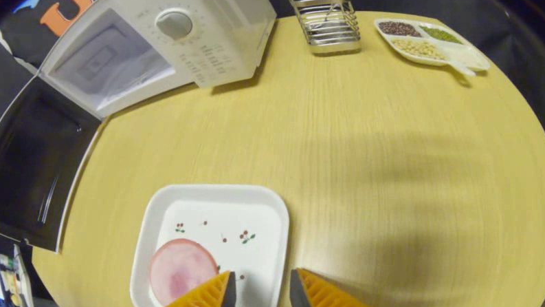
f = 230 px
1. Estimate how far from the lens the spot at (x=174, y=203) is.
about 0.20 m
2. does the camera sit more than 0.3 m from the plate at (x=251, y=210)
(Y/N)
N
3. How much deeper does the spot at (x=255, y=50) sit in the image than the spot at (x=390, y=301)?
about 0.16 m
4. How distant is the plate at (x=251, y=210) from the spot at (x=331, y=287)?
about 0.10 m
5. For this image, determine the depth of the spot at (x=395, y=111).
about 0.19 m
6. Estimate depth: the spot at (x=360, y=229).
about 0.14 m
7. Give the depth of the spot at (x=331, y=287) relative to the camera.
about 0.10 m
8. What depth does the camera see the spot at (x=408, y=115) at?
about 0.18 m
